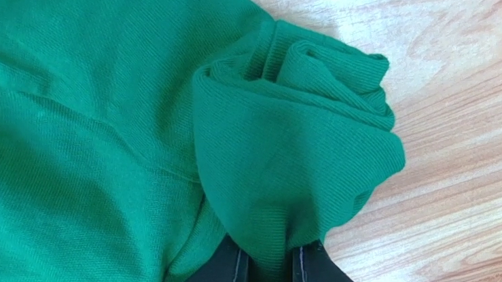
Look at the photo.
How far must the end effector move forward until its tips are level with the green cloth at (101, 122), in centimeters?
3

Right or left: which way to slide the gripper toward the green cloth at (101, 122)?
left

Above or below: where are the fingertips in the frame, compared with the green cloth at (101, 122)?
below

